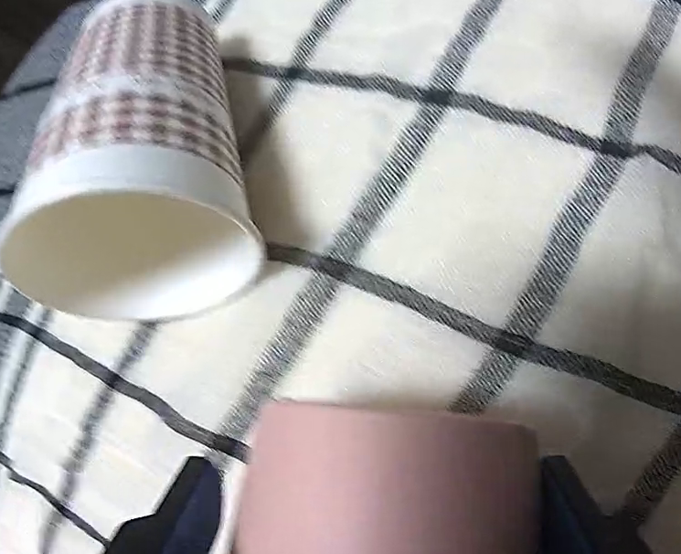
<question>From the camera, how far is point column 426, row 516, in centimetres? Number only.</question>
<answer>8.5</answer>
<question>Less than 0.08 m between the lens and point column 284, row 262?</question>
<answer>no</answer>
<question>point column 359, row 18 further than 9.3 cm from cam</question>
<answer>yes</answer>
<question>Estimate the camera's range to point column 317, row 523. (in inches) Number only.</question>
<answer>3.5</answer>
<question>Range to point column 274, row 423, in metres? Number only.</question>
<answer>0.103</answer>
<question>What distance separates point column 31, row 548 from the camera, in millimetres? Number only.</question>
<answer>192</answer>
